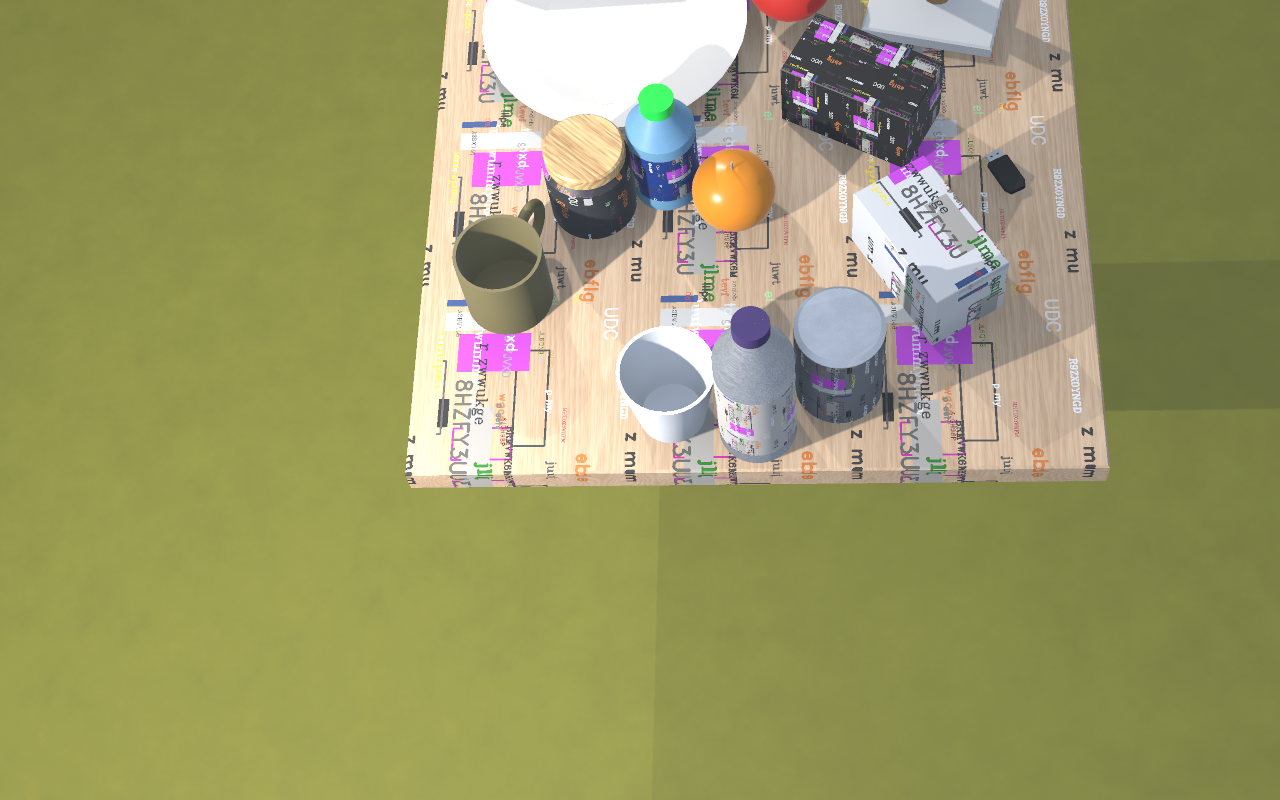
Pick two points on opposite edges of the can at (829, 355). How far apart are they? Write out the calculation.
Real size ≈ 7.1 cm
Opposite edges: (794, 355), (884, 355)
Size in the image = 884 − 794 = 90 px
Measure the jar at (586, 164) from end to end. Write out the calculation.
Real size ≈ 11.0 cm
Opposite edges: (574, 116), (604, 236)
Size in the image = √((604 − 574)² + (236 − 116)²) = 124 px
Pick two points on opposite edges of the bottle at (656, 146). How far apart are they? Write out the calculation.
Real size ≈ 5.7 cm
Opposite edges: (629, 150), (696, 142)
Size in the image = √((696 − 629)² + (150 − 142)²) = 67 px
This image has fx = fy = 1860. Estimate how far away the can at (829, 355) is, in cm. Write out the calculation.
Depth = focal length × real size / size in the image = 1860 × 7.1 / 90 = 146.7 cm
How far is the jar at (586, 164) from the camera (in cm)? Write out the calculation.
Depth = focal length × real size / size in the image = 1860 × 11.0 / 124 = 165.0 cm
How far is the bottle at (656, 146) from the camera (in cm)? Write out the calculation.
Depth = focal length × real size / size in the image = 1860 × 5.7 / 67 = 158.2 cm
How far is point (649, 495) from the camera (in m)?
2.35
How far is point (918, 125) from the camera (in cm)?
163.5
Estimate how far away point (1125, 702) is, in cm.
217.7
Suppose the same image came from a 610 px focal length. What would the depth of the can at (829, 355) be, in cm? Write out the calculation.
Depth = focal length × real size / size in the image = 610 × 7.1 / 90 = 48.1 cm
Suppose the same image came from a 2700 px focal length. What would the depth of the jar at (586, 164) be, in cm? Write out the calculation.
Depth = focal length × real size / size in the image = 2700 × 11.0 / 124 = 239.5 cm
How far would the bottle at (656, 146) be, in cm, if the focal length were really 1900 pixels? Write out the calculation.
Depth = focal length × real size / size in the image = 1900 × 5.7 / 67 = 161.6 cm
